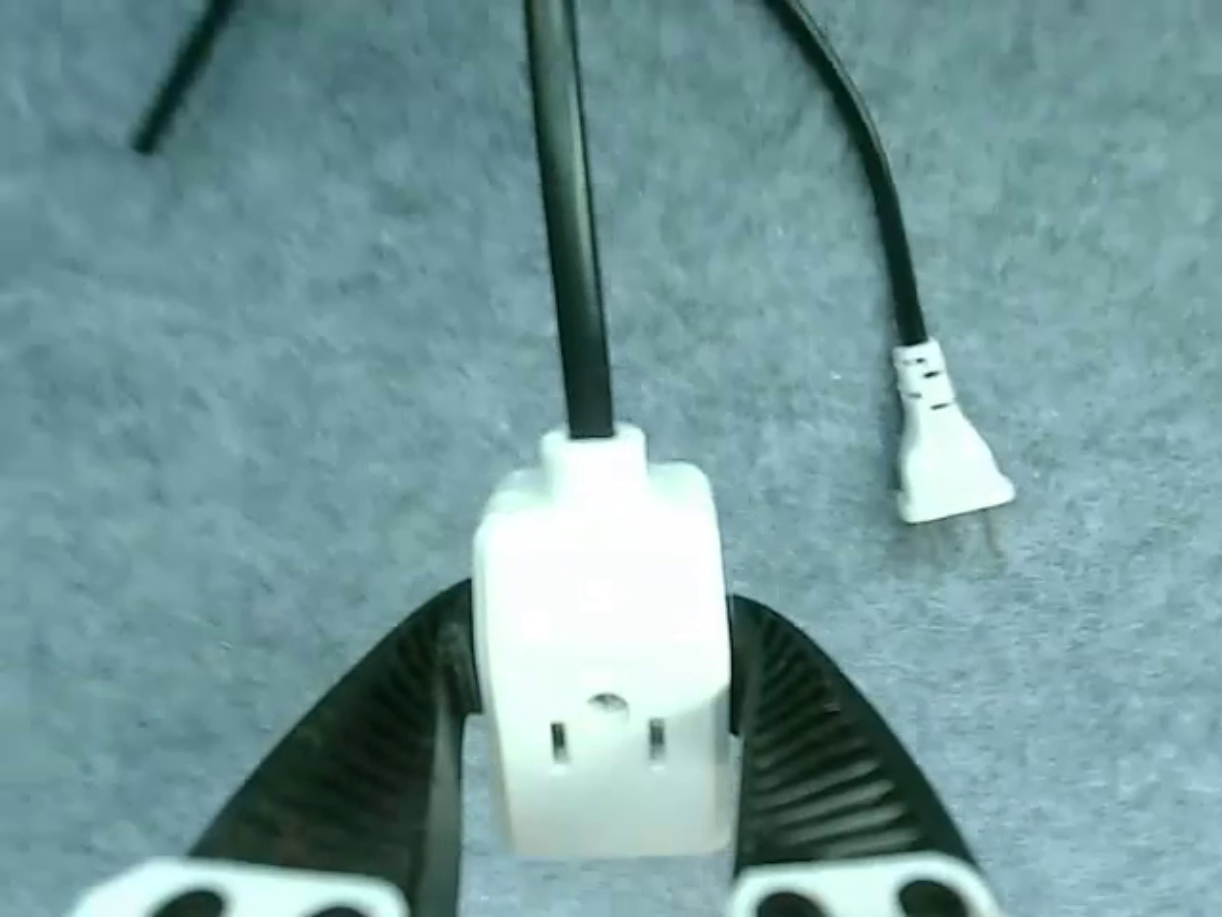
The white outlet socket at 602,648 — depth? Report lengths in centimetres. The depth is 11.0 cm.
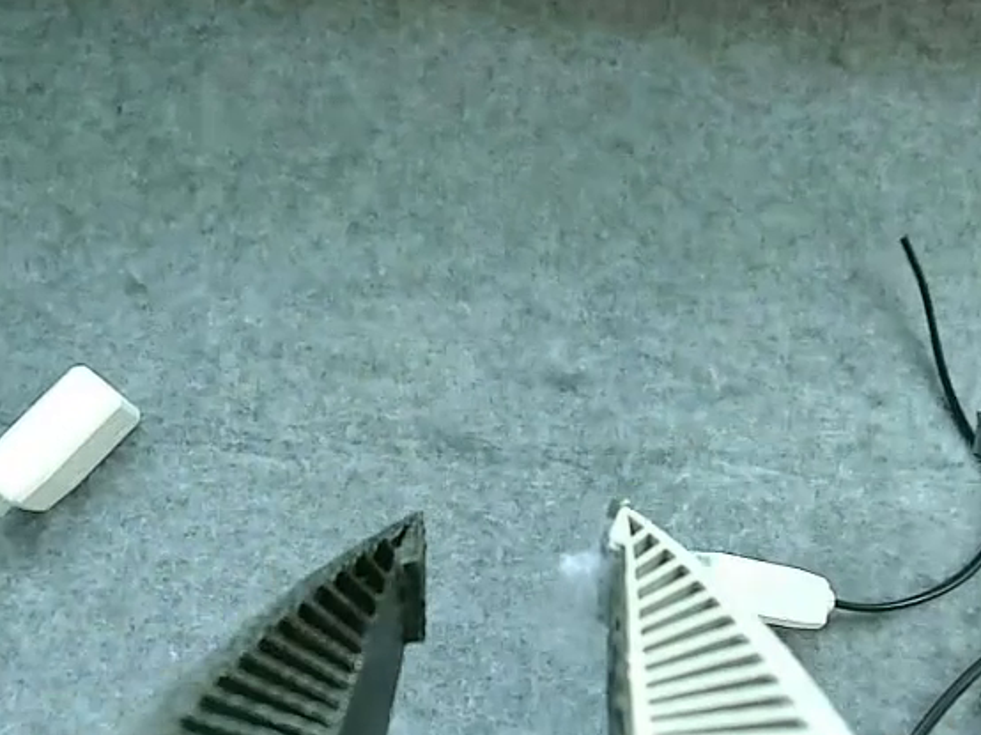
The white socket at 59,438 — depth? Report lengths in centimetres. The depth is 25.9 cm.
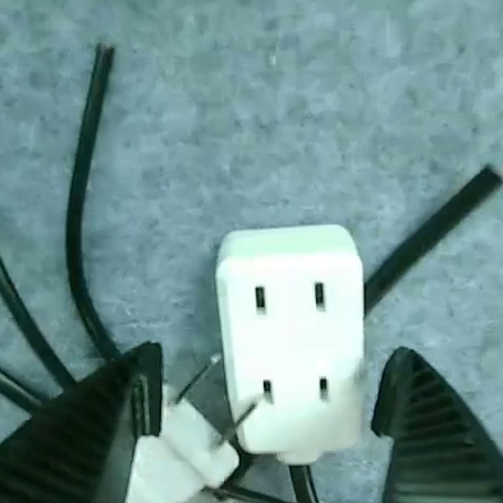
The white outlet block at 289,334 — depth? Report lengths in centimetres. The depth is 13.1 cm.
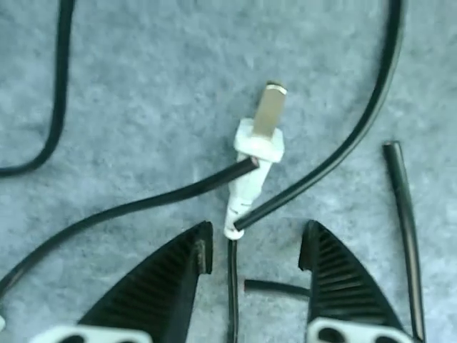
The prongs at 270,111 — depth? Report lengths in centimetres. The depth is 10.6 cm.
